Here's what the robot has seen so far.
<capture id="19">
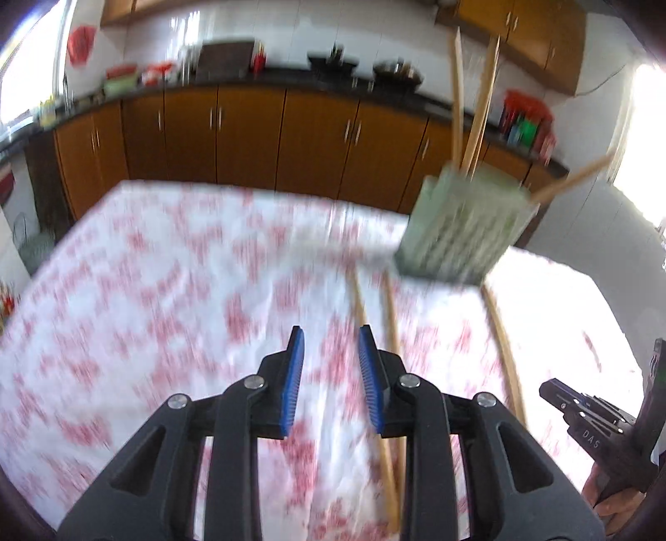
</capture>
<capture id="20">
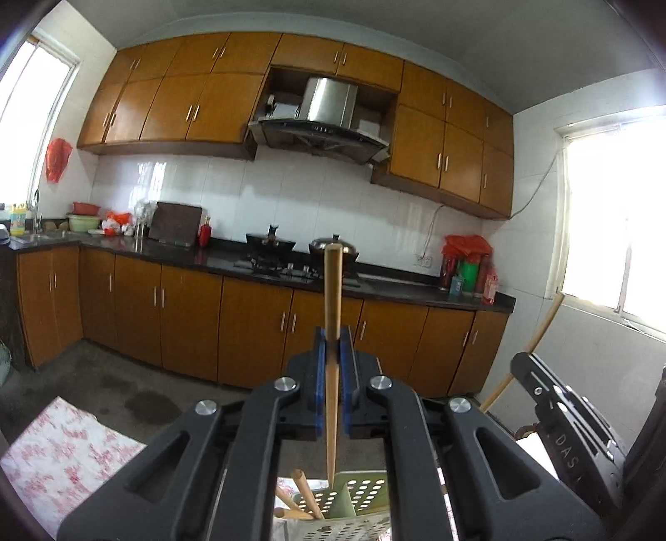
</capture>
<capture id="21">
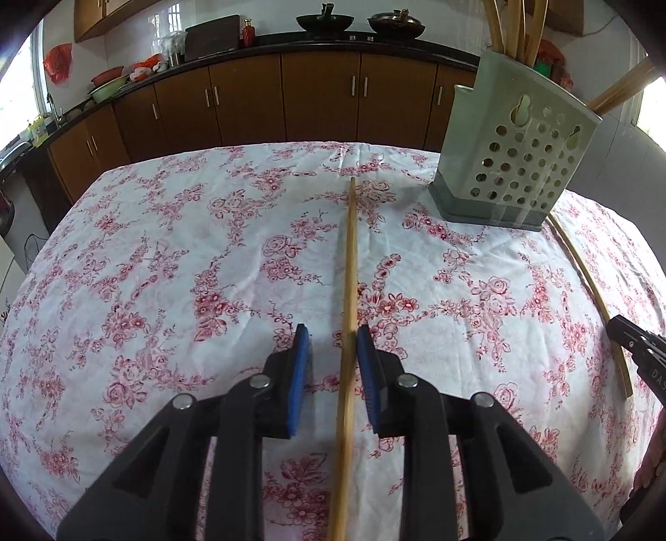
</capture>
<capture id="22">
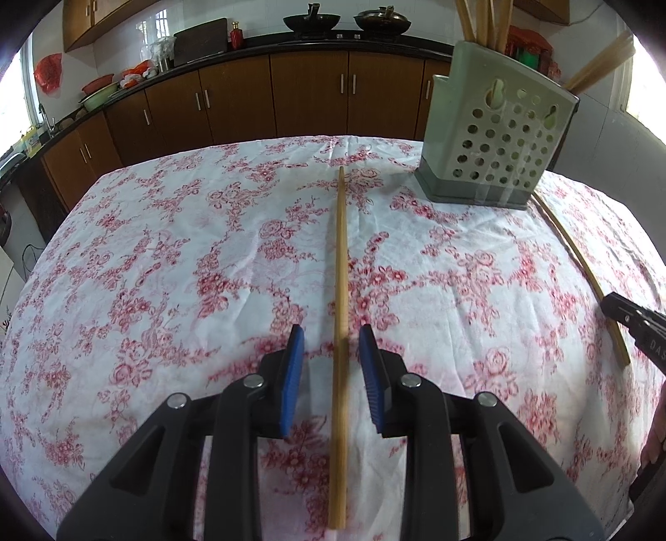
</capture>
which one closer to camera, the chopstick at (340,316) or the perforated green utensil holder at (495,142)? chopstick
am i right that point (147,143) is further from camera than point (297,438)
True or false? true
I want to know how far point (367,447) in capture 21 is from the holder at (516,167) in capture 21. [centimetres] 21.3
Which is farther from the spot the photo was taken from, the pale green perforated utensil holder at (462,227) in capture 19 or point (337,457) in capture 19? pale green perforated utensil holder at (462,227) in capture 19
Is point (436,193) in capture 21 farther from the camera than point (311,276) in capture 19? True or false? false
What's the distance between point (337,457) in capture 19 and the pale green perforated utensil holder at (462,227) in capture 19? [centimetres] 23.9
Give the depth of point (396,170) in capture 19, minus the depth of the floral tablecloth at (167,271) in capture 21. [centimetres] 118.0
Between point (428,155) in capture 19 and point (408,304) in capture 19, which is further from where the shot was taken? point (428,155) in capture 19
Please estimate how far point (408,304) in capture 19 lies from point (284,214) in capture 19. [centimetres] 20.4
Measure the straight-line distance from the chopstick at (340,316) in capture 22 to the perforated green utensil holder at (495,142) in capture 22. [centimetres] 18.4
